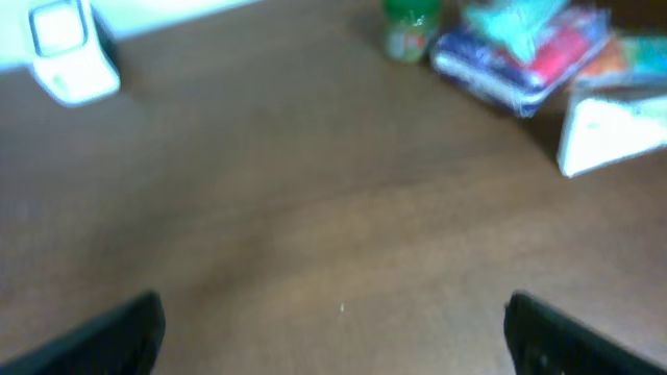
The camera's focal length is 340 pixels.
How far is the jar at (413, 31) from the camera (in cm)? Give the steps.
Physical size ≈ 6.3 cm
Opposite edges: (387, 31), (437, 31)
Size in the image = 437 − 387 = 50 px
Distance from the camera = focal length × physical size / size in the image = 340 × 6.3 / 50 = 42.8 cm
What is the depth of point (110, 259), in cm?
35.5
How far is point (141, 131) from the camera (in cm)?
44.2
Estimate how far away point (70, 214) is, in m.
0.390
